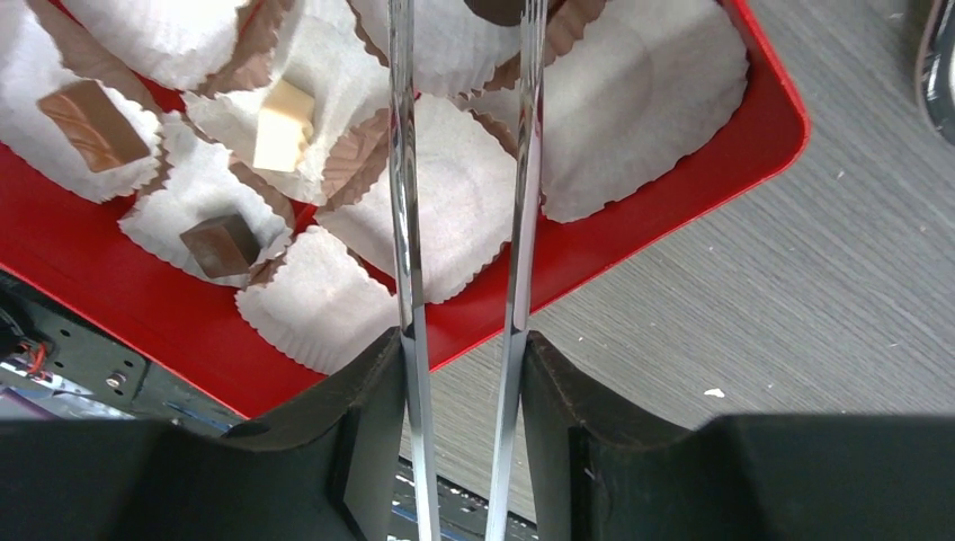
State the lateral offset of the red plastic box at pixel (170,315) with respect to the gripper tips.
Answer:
My estimate is 5.4 in left.
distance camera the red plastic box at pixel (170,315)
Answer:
Approximately 9.0 in.
